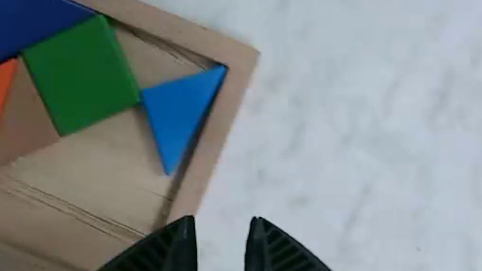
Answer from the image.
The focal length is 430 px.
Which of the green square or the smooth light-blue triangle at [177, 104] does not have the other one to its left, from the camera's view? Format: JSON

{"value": "the green square"}

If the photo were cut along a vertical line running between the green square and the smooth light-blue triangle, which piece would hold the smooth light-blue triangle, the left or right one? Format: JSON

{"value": "right"}

